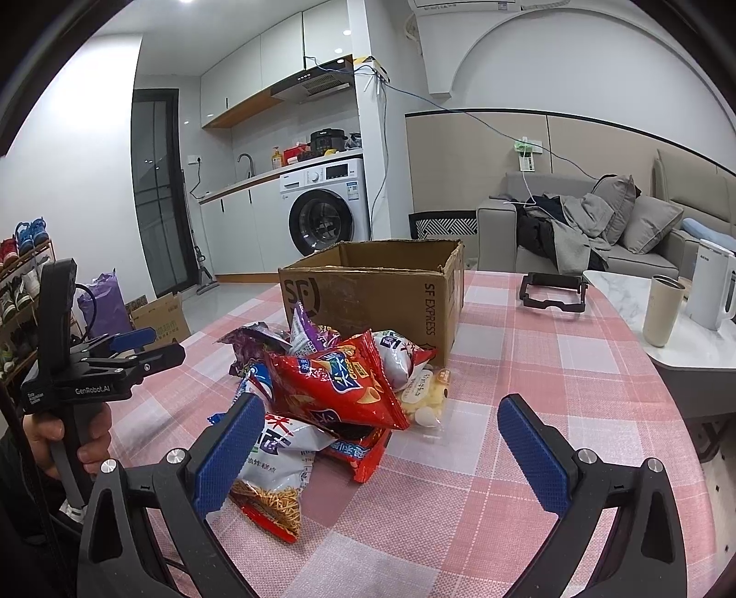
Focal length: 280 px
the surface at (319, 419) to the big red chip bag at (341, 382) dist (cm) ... 2.8
